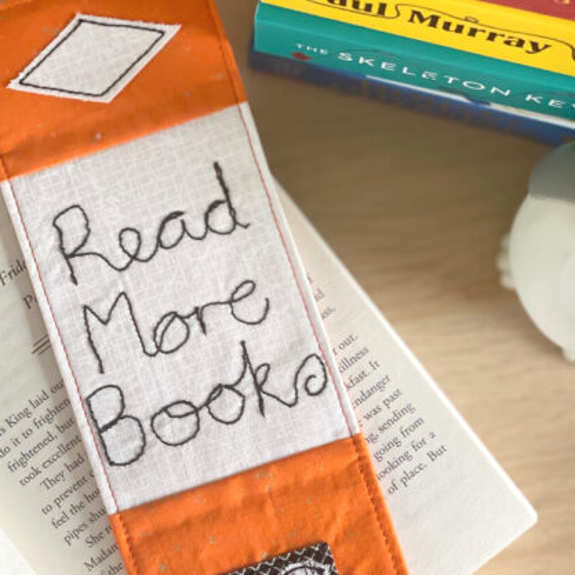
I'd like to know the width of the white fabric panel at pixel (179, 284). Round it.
Roughly 6 cm.

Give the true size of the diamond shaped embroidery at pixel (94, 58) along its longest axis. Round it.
Roughly 4 cm.

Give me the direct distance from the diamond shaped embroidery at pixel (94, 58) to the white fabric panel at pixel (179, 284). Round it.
Roughly 6 cm.

